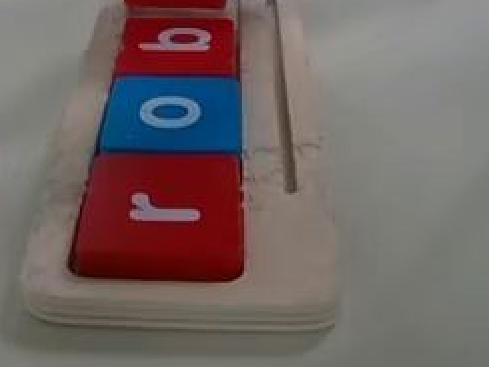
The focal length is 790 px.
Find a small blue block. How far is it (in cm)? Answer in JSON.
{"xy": [187, 115], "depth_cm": 19.0}
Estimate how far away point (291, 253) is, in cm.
16.4
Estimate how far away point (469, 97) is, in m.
0.222
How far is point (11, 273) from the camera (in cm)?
16.9
